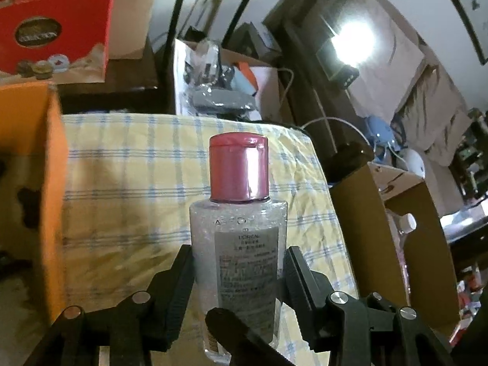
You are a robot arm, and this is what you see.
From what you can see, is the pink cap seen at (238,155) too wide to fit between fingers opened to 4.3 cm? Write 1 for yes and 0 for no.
0

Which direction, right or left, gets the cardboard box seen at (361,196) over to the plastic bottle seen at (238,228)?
left

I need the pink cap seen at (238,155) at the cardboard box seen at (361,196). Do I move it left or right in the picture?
right

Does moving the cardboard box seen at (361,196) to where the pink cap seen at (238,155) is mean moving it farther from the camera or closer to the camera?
closer

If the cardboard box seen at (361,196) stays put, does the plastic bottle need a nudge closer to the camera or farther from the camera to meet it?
farther

